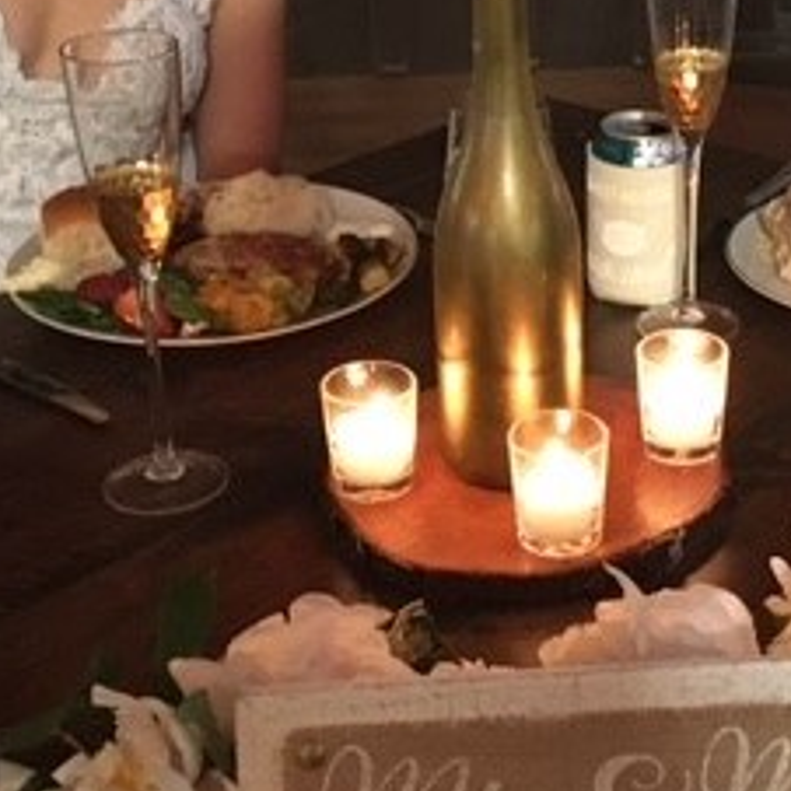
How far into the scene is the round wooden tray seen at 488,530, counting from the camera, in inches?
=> 56.7
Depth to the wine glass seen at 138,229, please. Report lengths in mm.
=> 1512
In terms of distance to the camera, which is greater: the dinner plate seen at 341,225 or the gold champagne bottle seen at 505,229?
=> dinner plate
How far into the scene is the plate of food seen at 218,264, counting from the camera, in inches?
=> 67.3
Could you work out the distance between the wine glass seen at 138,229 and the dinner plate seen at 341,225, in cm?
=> 33.5
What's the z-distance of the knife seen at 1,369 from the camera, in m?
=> 1.642
